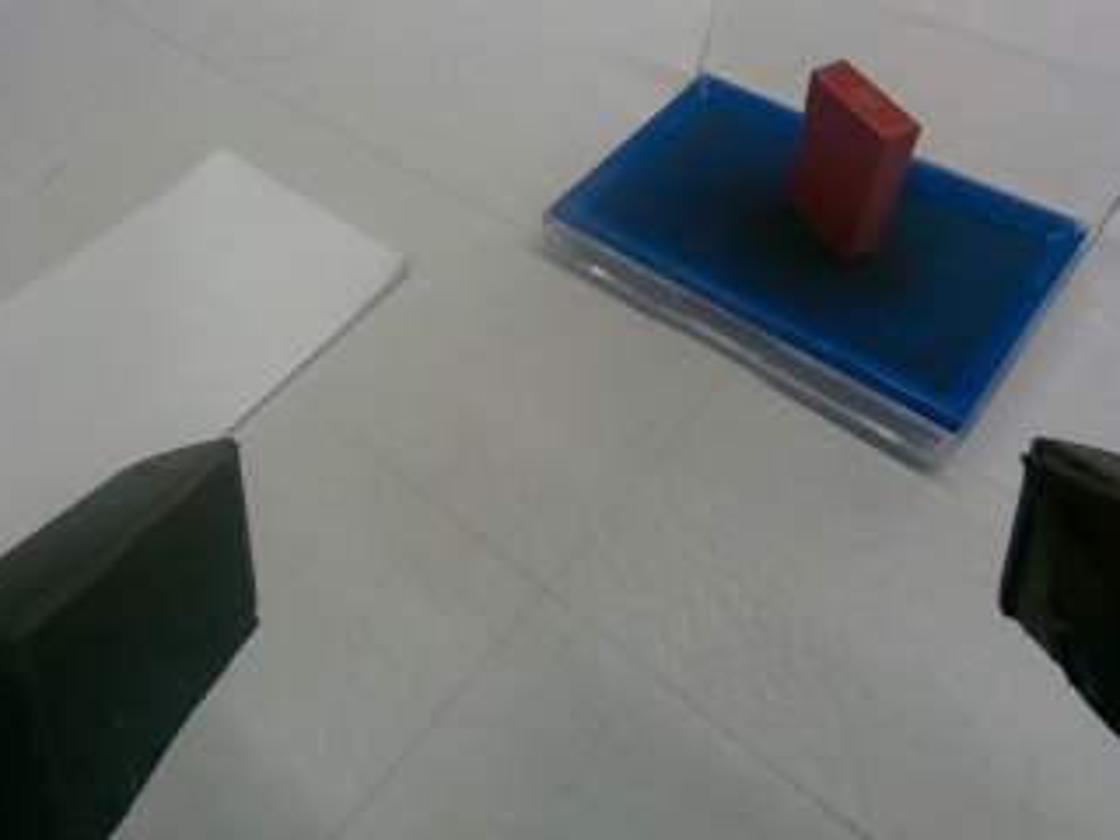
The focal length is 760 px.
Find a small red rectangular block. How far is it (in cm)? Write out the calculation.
Position in the image: (852, 152)
Opposite edges: (822, 235), (871, 86)
Size in pixels = √((871 − 822)² + (235 − 86)²) = 157 px
Actual size ≈ 4.3 cm
Depth = focal length × actual size ÷ size in pixels = 760 × 4.3 ÷ 157 = 20.8 cm
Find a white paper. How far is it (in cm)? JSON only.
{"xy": [138, 351], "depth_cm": 24.3}
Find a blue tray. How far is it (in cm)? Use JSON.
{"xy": [908, 320], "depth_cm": 20.5}
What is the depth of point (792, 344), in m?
0.206
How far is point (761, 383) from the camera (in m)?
0.216
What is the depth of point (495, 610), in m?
0.188
